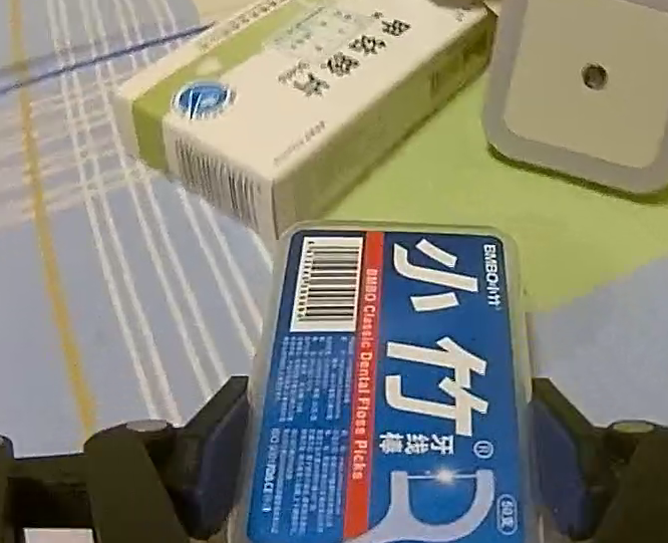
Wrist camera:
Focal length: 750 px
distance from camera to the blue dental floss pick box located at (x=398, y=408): 13.1 cm
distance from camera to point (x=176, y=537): 7.6 cm
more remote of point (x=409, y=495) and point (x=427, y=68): point (x=427, y=68)
